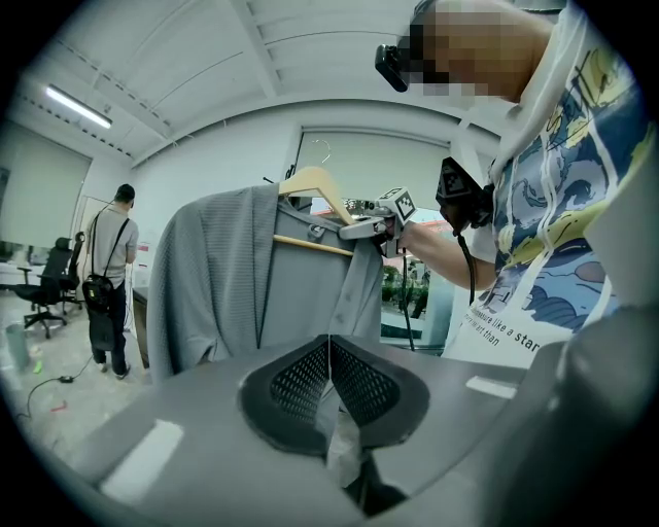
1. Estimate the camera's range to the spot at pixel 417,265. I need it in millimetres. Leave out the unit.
1321
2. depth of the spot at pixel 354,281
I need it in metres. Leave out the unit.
0.341
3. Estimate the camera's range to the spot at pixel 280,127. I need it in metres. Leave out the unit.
1.236
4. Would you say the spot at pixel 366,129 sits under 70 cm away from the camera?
no
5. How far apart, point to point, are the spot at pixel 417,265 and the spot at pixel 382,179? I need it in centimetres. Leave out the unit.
83.6
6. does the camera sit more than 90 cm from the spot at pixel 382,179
yes
